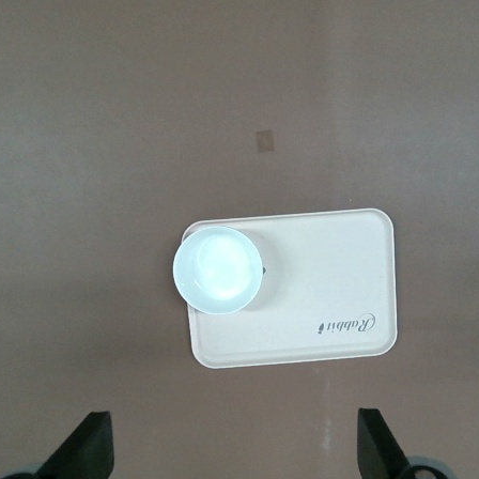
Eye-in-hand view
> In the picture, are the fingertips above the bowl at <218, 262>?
no
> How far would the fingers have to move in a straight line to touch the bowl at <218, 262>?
17.0 in
